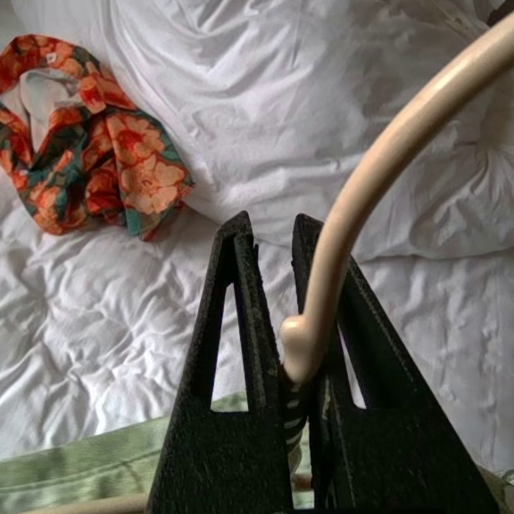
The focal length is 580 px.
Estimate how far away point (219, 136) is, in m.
0.843
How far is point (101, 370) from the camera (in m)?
0.744
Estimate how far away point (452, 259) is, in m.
0.951
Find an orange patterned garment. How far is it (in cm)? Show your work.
Pixel: (81, 148)
Edges: (21, 198), (126, 95)
Size in pixels = √((126 − 21)² + (198 − 95)²) = 147 px
Physical size ≈ 22.7 cm
Depth = focal length × physical size / size in pixels = 580 × 22.7 / 147 = 89.6 cm
